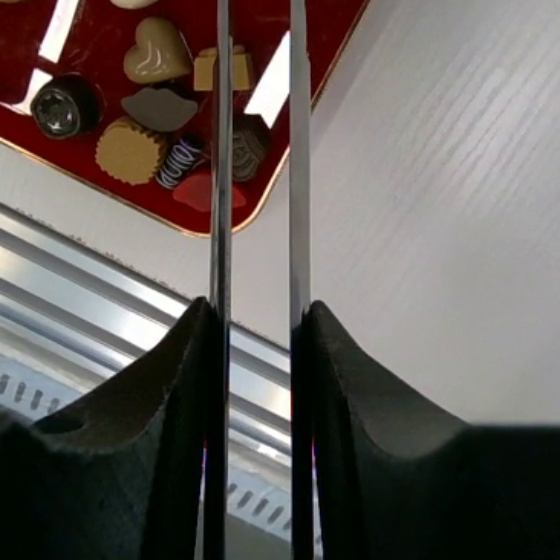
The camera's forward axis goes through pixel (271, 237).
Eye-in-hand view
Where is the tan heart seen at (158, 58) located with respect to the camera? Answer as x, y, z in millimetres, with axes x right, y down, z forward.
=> -48, -75, 252
